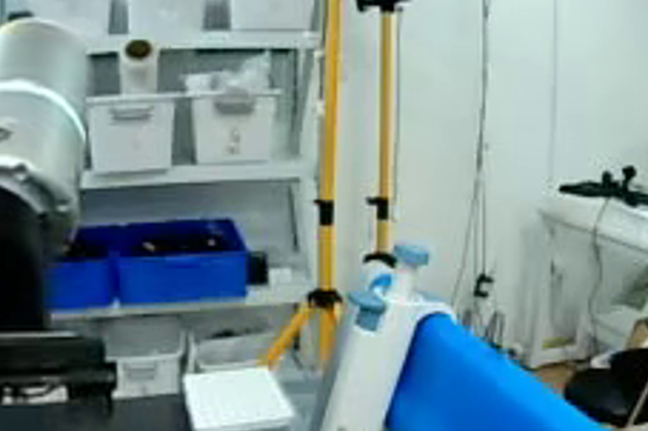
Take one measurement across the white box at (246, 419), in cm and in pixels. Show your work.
Real size: about 10.9 cm
Endpoints: (190, 428), (295, 413)
Apparent size = sqrt((295 - 190)^2 + (428 - 413)^2) = 106 px
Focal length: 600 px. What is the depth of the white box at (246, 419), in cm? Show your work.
Distance from the camera = focal length * real size / apparent size = 600 * 10.9 / 106 = 61.7 cm
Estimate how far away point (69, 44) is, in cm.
39.8
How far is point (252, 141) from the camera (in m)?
1.825
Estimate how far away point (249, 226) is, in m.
2.438
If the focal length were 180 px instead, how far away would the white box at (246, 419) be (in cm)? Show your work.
Distance from the camera = focal length * real size / apparent size = 180 * 10.9 / 106 = 18.5 cm
